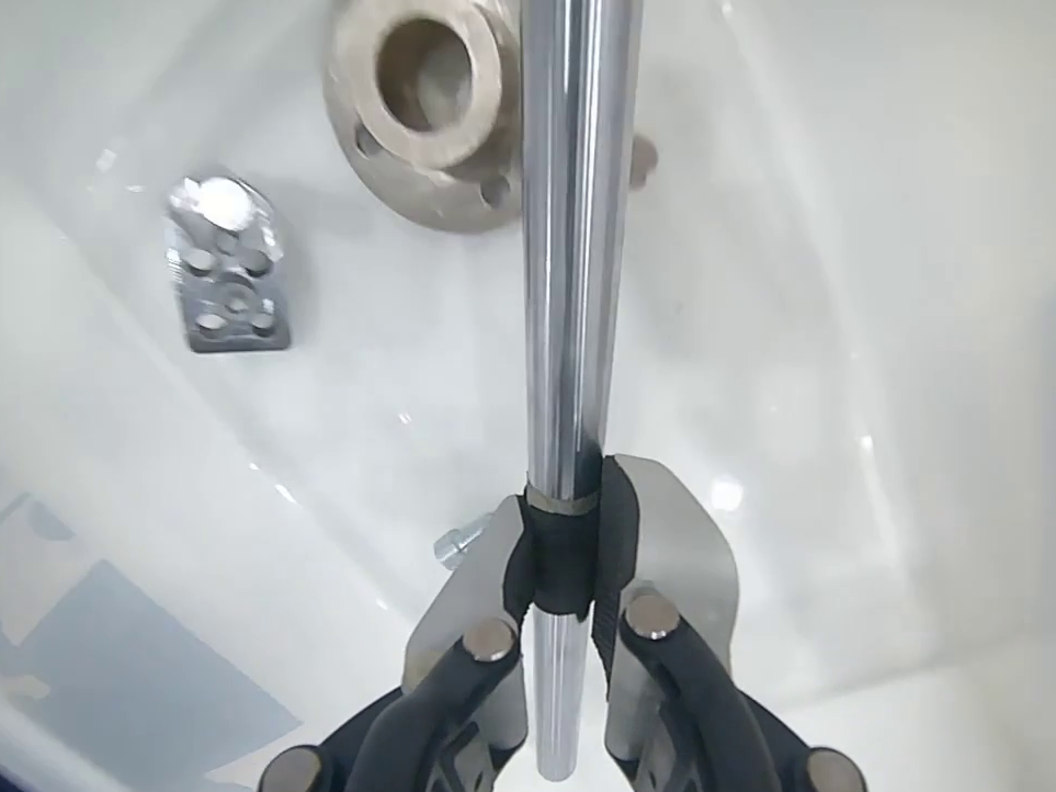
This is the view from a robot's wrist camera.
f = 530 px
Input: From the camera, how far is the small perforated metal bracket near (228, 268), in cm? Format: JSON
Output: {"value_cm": 13.3}
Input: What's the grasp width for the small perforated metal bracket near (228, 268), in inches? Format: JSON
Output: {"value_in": 1.1}
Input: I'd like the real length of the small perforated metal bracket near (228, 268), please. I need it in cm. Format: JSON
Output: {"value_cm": 4.4}
